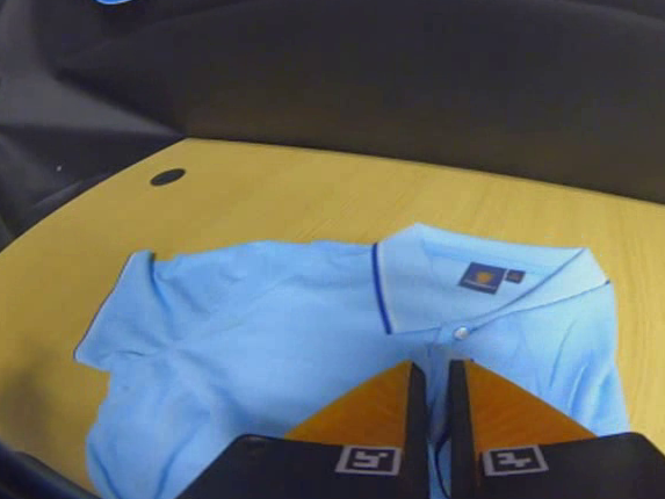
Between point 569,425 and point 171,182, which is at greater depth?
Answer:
Point 171,182
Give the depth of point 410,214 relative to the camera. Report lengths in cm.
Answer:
~33.8 cm
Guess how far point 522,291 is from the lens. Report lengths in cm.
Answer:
~23.3 cm
